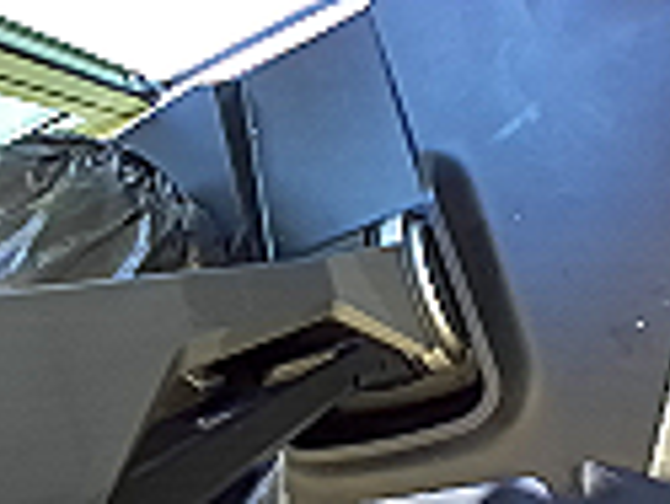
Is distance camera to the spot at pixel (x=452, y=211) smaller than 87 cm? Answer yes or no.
yes
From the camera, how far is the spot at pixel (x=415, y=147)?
43.5 cm
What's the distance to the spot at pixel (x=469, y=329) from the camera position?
35.9 cm
